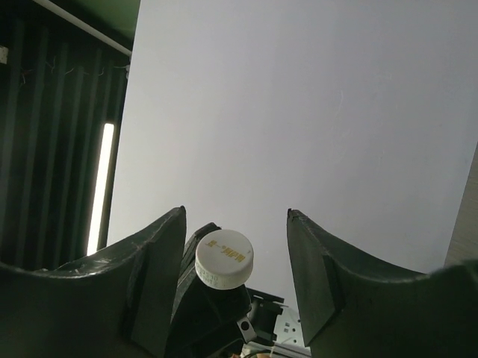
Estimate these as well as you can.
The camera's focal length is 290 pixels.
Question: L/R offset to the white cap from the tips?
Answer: Left: 0.4 cm.

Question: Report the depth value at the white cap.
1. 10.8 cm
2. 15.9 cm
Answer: 2. 15.9 cm

